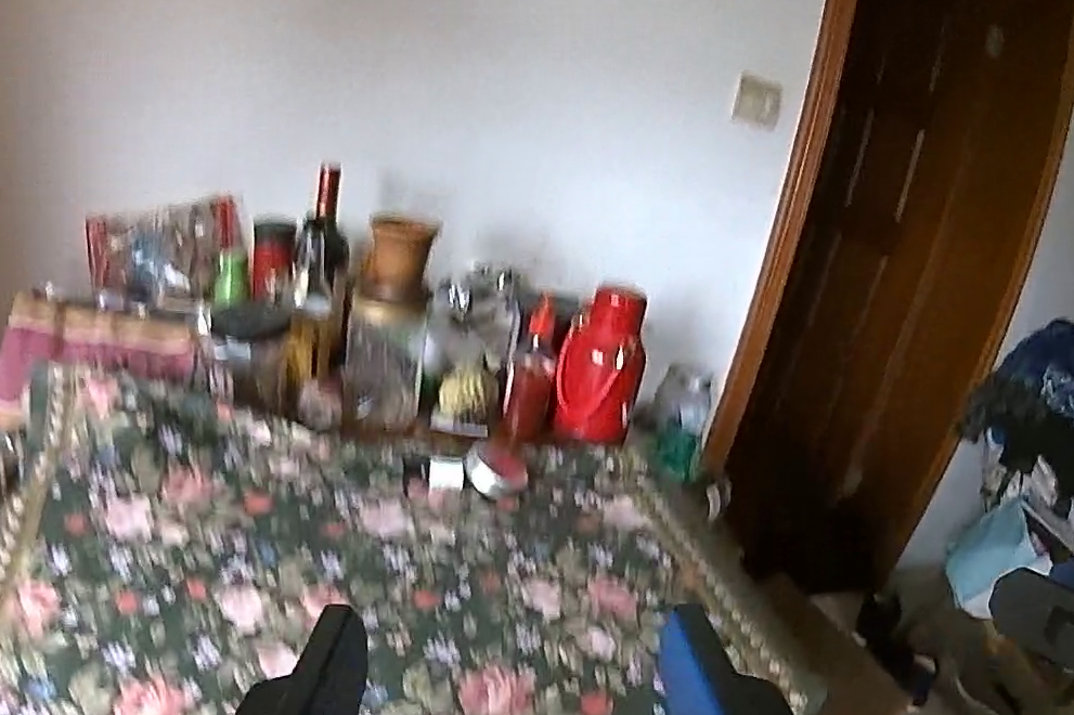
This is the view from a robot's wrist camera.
Input: Is there a floral tablecloth in this image? Yes or no?
Output: yes
Input: Locate a round tin with one point.
Output: (495, 472)
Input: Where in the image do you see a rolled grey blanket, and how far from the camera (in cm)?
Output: not in view
